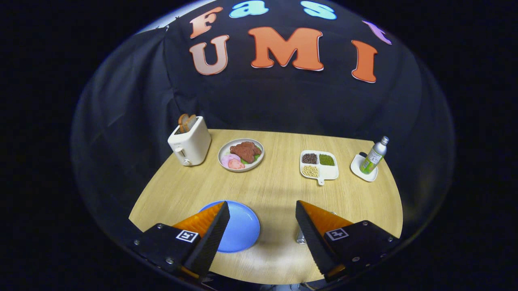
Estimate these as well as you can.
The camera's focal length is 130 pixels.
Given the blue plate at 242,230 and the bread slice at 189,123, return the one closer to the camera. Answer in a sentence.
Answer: When the blue plate at 242,230 and the bread slice at 189,123 are compared by distance to the camera, the closer is the blue plate.
